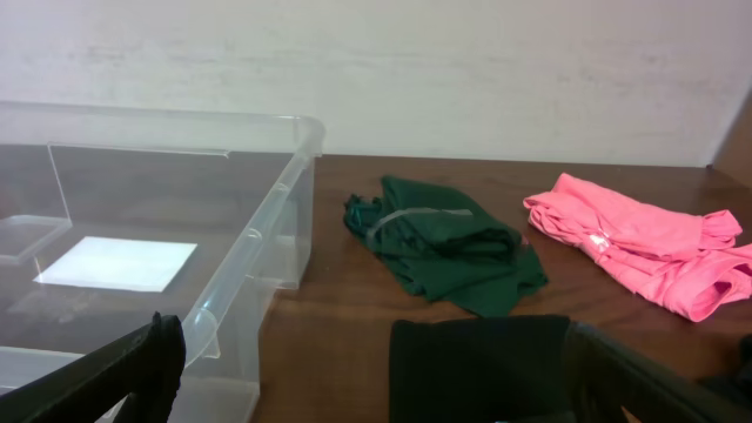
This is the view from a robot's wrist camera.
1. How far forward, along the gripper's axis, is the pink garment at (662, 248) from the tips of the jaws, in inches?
About 9.8 inches.
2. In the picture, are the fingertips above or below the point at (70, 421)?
Above.
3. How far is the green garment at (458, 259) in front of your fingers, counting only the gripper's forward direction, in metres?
About 0.229 metres.
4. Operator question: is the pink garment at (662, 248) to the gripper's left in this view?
No.
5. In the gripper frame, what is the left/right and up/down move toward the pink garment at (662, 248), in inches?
Right by 11.0 inches, down by 4.5 inches.
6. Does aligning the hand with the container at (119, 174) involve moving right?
No.
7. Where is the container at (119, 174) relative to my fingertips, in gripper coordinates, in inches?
Left by 10.2 inches, down by 2.2 inches, forward by 11.4 inches.
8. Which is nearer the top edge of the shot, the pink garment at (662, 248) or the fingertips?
The pink garment at (662, 248).
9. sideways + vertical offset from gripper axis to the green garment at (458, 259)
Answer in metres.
Right by 0.078 metres, down by 0.116 metres.
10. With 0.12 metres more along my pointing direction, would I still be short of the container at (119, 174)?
Yes.
